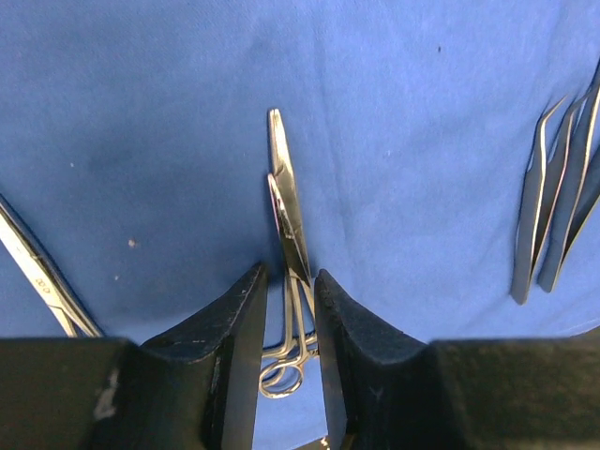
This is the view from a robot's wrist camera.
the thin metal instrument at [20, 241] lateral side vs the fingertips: Left.
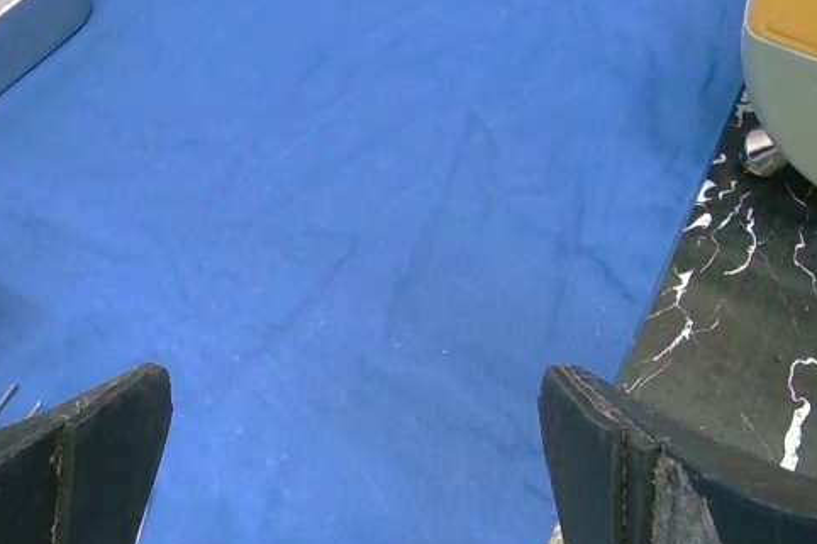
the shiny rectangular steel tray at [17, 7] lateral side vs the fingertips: Left.
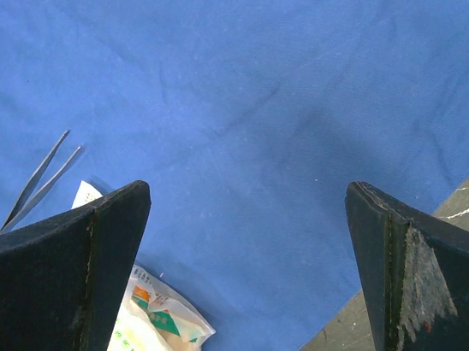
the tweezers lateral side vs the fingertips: Left.
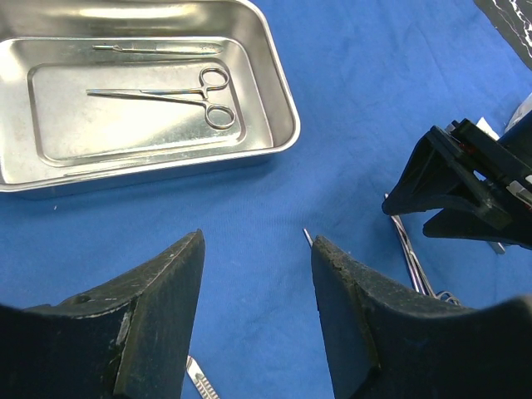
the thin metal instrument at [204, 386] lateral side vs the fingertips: Left.
